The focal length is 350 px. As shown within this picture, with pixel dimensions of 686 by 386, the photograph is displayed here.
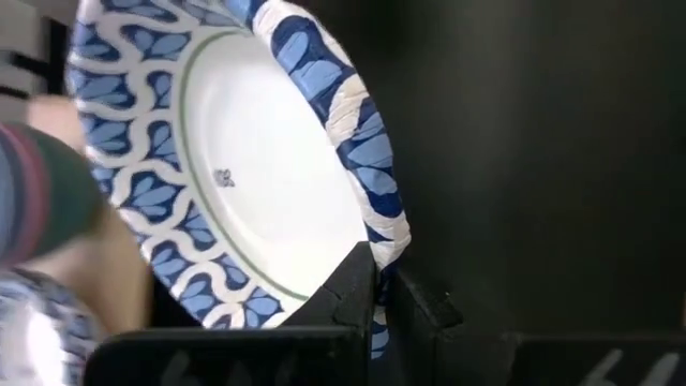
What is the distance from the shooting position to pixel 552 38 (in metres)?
0.297

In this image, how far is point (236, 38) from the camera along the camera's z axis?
0.467 feet

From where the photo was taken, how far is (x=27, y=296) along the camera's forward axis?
12.72 inches

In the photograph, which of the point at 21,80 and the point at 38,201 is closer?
the point at 38,201

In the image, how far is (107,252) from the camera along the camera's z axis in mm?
360

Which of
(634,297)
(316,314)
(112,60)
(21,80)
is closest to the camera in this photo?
(316,314)

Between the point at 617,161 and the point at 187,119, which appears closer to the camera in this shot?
the point at 187,119

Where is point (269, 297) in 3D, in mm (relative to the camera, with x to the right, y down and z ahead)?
(-38, 51, 174)

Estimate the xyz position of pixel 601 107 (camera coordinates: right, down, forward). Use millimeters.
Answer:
(214, -74, 287)

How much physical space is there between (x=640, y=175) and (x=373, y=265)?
1.000 ft

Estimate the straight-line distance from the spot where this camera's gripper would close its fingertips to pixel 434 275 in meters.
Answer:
0.231

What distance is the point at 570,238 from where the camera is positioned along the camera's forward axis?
0.962ft

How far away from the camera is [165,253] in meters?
0.176

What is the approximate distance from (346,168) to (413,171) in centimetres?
25.2

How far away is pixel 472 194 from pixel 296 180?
208 millimetres

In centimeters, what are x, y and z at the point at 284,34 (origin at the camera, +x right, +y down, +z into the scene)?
(-1.5, -4.0, 8.6)

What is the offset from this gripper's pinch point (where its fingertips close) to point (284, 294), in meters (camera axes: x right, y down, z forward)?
(-0.041, 0.030, 0.063)

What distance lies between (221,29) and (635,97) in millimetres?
320

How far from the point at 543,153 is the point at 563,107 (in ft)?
0.137

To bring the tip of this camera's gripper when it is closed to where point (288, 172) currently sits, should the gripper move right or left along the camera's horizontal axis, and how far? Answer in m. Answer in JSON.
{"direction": "left", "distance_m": 0.036}

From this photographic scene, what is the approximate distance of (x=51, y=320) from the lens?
0.323 meters

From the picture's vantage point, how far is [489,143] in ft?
1.016

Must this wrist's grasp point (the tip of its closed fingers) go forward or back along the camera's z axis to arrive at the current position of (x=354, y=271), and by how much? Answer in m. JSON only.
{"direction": "back", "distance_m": 0.028}

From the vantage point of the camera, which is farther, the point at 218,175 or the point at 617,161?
the point at 617,161

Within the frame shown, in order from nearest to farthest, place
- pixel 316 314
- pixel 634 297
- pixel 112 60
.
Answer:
pixel 316 314, pixel 112 60, pixel 634 297

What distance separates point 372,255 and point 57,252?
42.8 centimetres

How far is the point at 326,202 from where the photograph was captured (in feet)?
0.487
